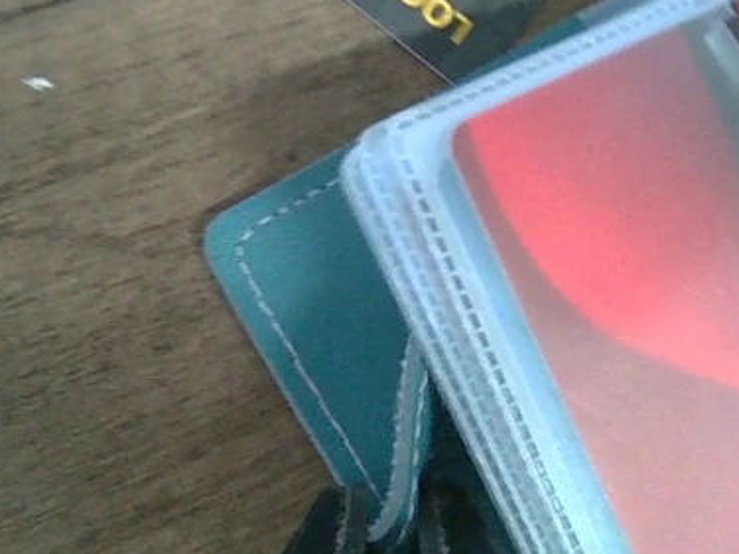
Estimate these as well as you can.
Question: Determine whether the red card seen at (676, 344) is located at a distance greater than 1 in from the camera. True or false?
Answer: True

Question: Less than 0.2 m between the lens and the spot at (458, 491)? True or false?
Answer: True

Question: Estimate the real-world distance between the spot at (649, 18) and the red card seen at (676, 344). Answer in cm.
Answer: 3.9 cm

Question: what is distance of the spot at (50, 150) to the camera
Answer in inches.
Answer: 3.8 in

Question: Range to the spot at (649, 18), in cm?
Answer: 9.1 cm

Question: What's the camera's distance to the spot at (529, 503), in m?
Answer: 0.082 m

